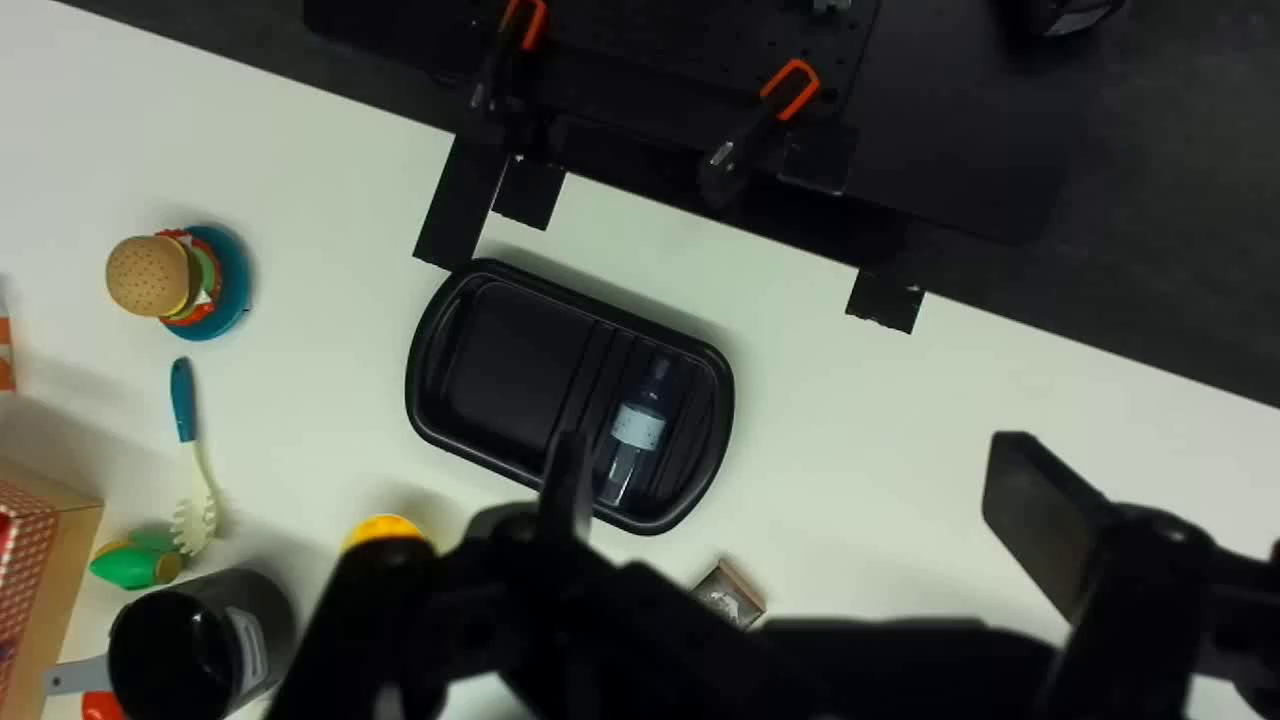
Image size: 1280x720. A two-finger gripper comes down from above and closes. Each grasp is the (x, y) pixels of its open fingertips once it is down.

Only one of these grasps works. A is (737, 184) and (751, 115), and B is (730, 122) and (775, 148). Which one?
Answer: B

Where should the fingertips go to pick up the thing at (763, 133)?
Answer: [[733, 116], [779, 150]]

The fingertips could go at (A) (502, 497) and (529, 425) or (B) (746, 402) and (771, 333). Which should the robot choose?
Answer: A

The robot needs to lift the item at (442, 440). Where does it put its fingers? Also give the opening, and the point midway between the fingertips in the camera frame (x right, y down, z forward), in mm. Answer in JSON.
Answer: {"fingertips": [[530, 494], [548, 449]], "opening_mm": 39, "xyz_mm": [-82, 88, 584]}

